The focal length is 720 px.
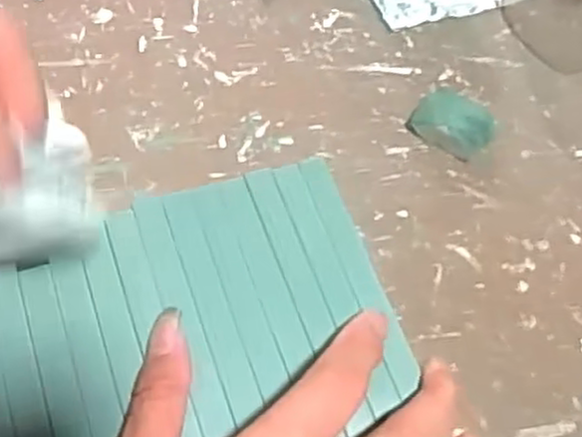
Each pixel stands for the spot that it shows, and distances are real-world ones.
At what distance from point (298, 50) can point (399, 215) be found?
15.2cm

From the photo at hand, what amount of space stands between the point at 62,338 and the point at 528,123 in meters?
0.395

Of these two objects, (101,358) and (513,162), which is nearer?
(101,358)

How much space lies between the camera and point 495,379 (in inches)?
17.39

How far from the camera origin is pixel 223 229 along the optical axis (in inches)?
11.47

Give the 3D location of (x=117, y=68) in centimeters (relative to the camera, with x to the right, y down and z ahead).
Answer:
(-12.6, -10.9, 50.7)

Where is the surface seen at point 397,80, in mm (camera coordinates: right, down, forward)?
(79, -104, 541)

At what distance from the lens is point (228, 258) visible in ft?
0.945

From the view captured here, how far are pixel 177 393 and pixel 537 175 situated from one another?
0.358 metres

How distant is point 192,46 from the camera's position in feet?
1.731

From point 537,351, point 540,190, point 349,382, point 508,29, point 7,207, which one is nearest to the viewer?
point 7,207

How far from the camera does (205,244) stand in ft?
0.948

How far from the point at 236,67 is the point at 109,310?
11.61 inches

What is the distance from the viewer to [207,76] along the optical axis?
0.516m

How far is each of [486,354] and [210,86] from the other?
259mm

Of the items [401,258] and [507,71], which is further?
[507,71]

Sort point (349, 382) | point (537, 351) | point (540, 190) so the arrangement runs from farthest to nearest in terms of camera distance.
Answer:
point (540, 190) → point (537, 351) → point (349, 382)

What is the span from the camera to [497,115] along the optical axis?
53.7 cm

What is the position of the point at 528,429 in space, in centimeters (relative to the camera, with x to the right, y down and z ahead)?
(13.7, 12.2, 43.1)

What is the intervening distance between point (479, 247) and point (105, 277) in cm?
28.4

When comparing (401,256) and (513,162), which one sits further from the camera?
(513,162)

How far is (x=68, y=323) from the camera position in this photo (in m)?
0.265

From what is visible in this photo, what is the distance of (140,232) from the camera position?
0.943 ft
